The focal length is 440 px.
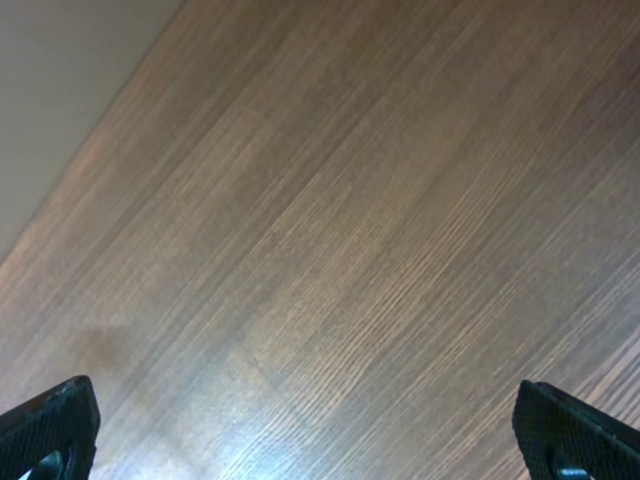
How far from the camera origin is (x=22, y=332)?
45.8 centimetres

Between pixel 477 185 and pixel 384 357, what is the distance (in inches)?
5.88

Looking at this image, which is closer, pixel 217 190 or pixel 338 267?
pixel 338 267

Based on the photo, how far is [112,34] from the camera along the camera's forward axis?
0.436m

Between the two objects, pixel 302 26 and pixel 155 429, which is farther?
pixel 302 26

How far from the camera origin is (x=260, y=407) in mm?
358

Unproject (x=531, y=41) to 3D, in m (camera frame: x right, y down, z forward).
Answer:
(0.166, -0.156, 0.340)

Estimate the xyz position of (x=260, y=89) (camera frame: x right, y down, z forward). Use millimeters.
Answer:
(-56, -143, 415)

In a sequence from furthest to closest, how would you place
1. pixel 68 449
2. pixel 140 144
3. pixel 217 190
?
pixel 140 144, pixel 217 190, pixel 68 449

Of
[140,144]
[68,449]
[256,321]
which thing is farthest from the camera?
[140,144]

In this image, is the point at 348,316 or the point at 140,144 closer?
the point at 348,316

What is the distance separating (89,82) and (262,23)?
189mm

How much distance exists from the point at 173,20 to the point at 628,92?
16.98 inches

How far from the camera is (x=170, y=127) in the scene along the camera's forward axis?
0.442 m

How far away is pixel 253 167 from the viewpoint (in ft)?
1.318

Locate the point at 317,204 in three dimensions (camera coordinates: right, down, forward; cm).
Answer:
(-0.2, -3.0, 37.4)

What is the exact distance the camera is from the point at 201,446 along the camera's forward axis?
0.369 m

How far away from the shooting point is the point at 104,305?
0.429 metres

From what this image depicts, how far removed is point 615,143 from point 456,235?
0.126 meters

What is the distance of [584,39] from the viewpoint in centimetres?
32.8

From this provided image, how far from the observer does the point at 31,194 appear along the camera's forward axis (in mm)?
473

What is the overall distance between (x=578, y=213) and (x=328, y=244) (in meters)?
0.186

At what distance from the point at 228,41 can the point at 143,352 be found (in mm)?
316
